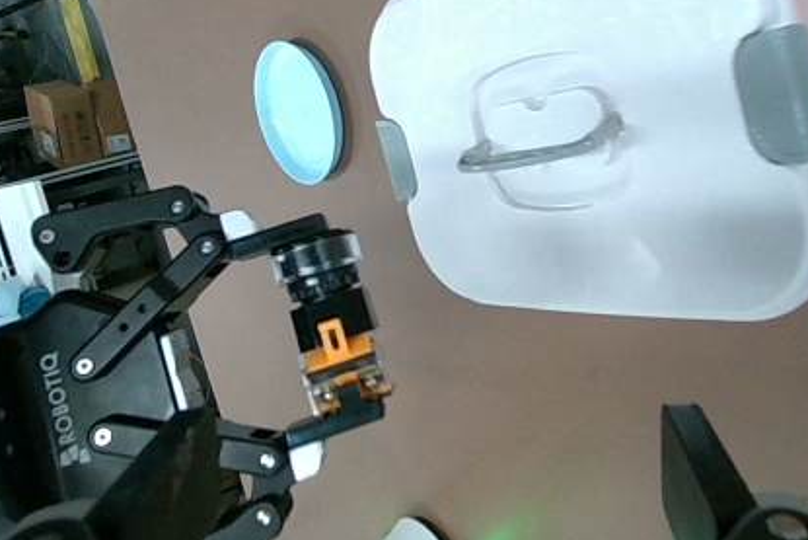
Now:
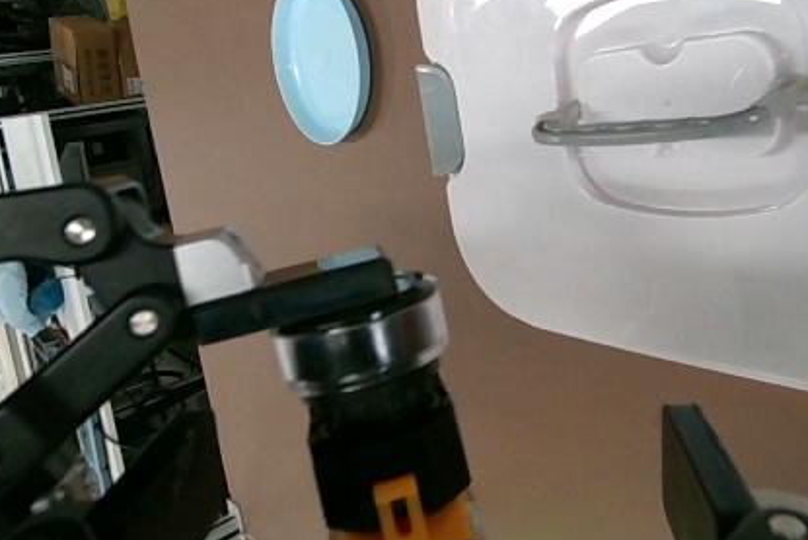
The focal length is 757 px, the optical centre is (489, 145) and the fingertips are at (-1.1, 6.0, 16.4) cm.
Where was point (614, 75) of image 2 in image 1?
[509, 120]
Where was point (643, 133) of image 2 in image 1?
[529, 158]
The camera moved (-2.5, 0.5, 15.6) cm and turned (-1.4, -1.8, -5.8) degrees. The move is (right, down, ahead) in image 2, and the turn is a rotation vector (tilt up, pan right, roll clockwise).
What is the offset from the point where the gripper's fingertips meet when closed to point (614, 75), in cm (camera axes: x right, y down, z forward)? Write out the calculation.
Match in image 1: (509, 120)
Lens distortion: small
With the camera's turn undone = (509, 120) rotated by (1.4, 1.8, 5.8) degrees = (536, 105)
Disparity in x = 536 - 614 = -78 px
Pixels from centre = 536 - 489 = 47 px
Depth = (focal length * move right - pixels from centre * move ahead) / disparity = (757 * (-2.5) - 47 * 15.6) / (-78) = (-1892.5 - 733.2) / (-78) = -2625.7 / (-78) = 33.7 cm
Right of the camera = (x - centre x) * depth / focal length = (614 - 489) * 33.7 / 757 = 5.6 cm
Down from the camera = (y - centre y) * depth / focal length = (75 - 145) * 33.7 / 757 = -3.1 cm
From the fingertips = (right, down, depth) - fingertips = (5.6, -3.1, 33.7) - (-1.1, 6.0, 16.4) = (6.7, -9.1, 17.3) cm
Is that point where the fingertips would close? no
